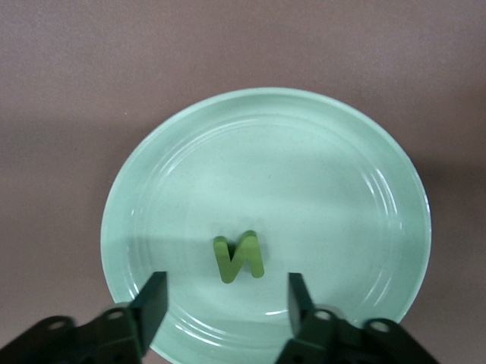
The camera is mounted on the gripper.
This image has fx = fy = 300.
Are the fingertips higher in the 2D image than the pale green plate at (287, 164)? No.
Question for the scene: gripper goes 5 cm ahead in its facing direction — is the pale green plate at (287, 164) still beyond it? No.
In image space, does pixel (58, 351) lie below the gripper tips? Yes.
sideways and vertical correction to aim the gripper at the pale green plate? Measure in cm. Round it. right: 4, up: 7
